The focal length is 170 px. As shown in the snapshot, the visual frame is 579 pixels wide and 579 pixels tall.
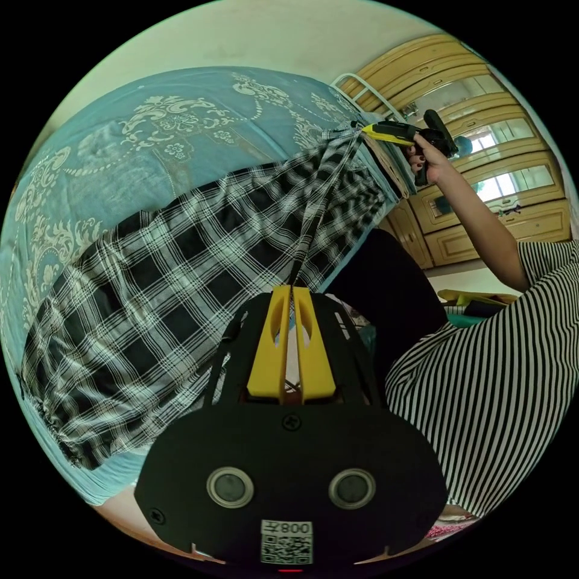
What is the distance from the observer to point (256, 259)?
24.4 centimetres

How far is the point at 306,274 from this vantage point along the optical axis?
0.281m

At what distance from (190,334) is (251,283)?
108 millimetres

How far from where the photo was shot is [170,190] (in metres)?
0.186

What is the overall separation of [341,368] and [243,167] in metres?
0.335

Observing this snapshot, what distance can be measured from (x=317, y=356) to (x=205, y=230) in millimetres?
226

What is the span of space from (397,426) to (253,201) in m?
0.308

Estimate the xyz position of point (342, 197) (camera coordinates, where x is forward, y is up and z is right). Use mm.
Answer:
(349, 230, 119)

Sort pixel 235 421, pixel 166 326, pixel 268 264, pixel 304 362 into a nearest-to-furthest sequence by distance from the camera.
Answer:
1. pixel 235 421
2. pixel 304 362
3. pixel 166 326
4. pixel 268 264

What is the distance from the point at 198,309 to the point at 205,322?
0.061ft

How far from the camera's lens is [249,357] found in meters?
0.073

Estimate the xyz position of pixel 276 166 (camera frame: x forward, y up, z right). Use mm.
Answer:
(276, 254, -31)

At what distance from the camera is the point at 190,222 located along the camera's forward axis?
0.199m

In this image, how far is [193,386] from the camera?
7.11 inches

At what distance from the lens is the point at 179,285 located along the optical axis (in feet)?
0.617

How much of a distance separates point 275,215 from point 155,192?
19.9cm

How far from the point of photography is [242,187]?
0.243m

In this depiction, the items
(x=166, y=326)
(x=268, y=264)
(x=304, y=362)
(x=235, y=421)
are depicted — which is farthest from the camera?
(x=268, y=264)

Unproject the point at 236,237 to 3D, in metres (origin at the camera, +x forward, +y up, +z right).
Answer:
(0.235, 0.086, -0.082)

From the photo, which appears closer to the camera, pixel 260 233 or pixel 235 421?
pixel 235 421

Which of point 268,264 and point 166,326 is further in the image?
point 268,264

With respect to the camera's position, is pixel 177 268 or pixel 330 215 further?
pixel 330 215

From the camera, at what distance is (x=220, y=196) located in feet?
0.731
